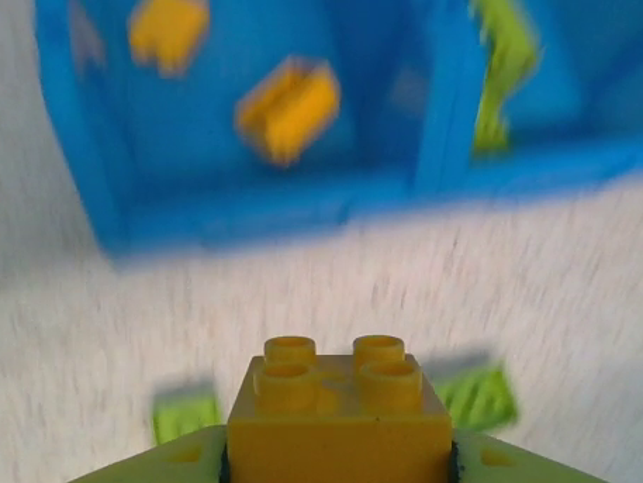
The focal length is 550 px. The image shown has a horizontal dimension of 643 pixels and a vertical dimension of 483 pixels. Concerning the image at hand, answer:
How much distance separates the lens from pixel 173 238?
0.24m

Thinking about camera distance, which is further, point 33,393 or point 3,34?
point 3,34

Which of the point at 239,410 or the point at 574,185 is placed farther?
the point at 574,185

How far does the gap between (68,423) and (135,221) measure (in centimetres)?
10.6

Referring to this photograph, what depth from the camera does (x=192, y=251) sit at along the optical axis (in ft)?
0.95

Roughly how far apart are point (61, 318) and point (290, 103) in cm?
15.9

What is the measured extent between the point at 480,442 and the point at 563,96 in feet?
1.06

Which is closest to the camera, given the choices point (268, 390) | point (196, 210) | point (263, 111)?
point (268, 390)

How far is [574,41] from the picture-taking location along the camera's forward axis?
13.76 inches

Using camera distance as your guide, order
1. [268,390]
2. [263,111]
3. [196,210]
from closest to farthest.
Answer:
[268,390], [196,210], [263,111]

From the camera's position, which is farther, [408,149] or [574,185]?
[574,185]

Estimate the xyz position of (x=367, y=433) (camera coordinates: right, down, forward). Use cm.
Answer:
(0.6, 2.7, 7.5)

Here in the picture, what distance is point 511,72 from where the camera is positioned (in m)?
0.30

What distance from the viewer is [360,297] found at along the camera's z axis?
0.969 feet

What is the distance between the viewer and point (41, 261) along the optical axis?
0.28 meters

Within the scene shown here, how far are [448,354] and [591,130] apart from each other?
0.17 meters

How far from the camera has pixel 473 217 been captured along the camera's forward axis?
0.32m

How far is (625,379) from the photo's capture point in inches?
11.91

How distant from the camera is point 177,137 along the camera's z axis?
11.98 inches

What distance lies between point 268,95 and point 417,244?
11.6 centimetres

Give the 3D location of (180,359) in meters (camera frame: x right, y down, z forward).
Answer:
(-0.070, 0.059, 0.273)

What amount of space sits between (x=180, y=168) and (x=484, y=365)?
0.645ft

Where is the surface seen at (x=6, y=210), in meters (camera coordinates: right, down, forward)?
(-0.162, -0.016, 0.283)
